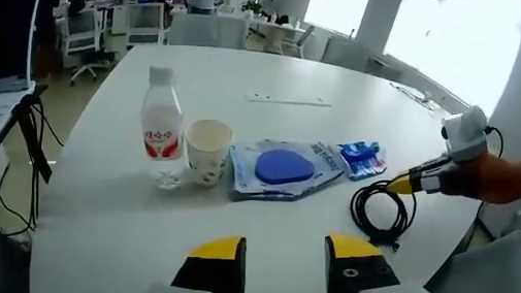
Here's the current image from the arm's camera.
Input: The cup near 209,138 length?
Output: I'd say 9.6 cm.
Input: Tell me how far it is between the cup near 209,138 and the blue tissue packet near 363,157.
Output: It comes to 32.8 cm.
